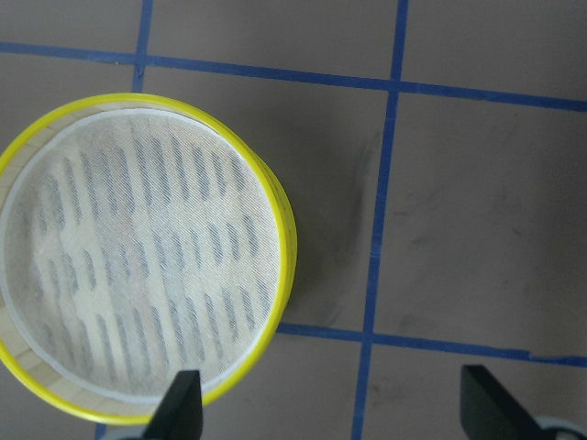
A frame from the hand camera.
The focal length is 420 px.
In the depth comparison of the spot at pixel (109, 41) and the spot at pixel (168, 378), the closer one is the spot at pixel (168, 378).
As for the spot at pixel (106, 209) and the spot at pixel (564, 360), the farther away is the spot at pixel (564, 360).
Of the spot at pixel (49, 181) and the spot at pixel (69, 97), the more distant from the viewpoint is the spot at pixel (69, 97).
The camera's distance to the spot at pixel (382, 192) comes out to 39.8cm.
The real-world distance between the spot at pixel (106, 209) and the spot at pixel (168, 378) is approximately 13.2cm.
